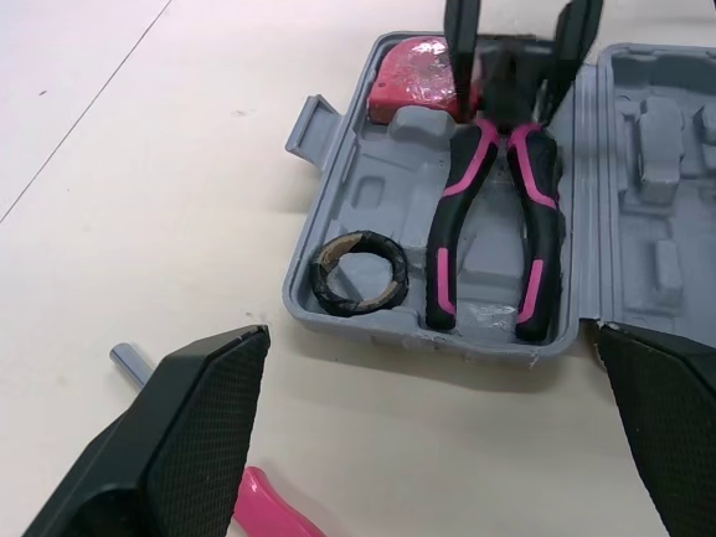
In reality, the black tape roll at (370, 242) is four centimetres wide.
